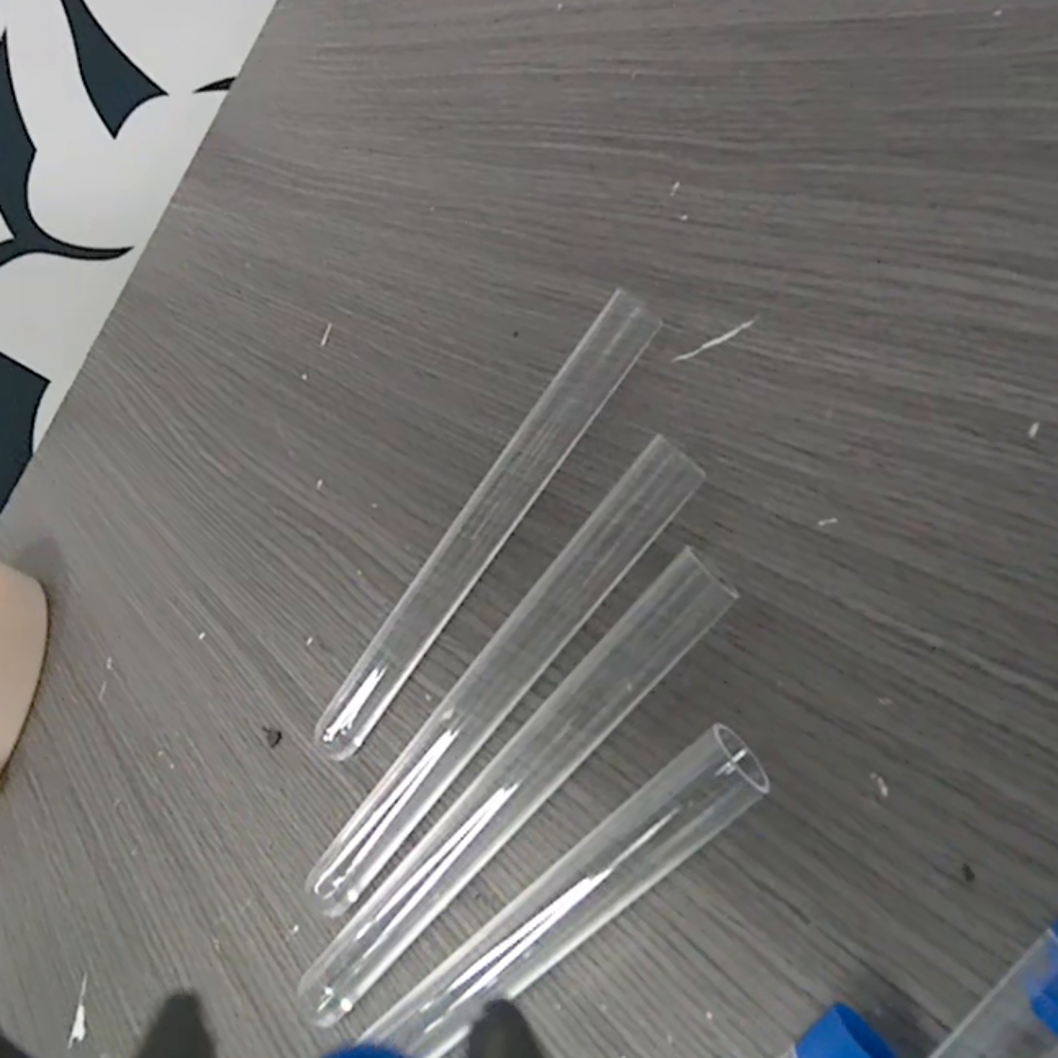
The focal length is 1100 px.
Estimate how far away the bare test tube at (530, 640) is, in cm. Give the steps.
Physical size ≈ 15.6 cm
Opposite edges: (316, 903), (683, 453)
Apparent size = √((683 - 316)² + (903 - 453)²) = 581 px
Depth = focal length × physical size / apparent size = 1100 × 15.6 / 581 = 29.5 cm
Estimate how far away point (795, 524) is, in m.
0.25
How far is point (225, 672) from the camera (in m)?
0.41
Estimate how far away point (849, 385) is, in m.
0.25
